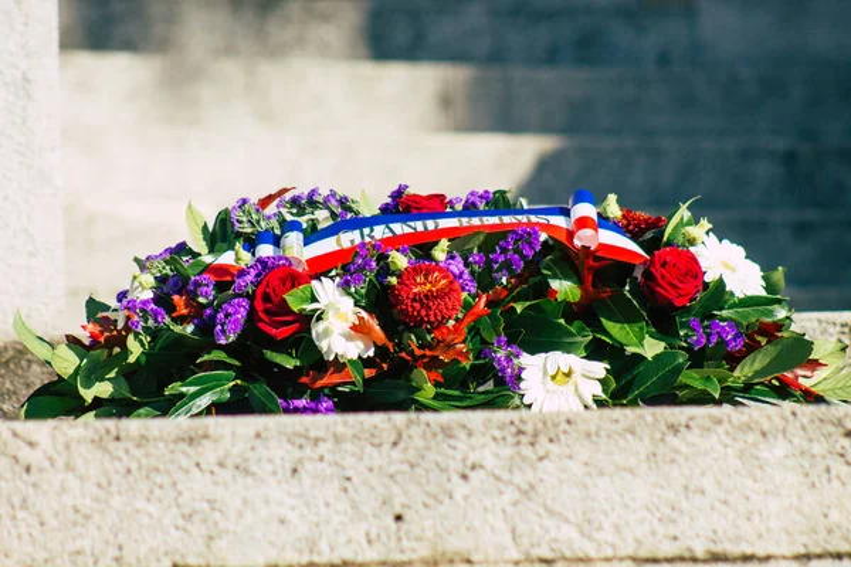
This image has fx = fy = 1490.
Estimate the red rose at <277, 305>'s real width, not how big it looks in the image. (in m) 0.06 m.
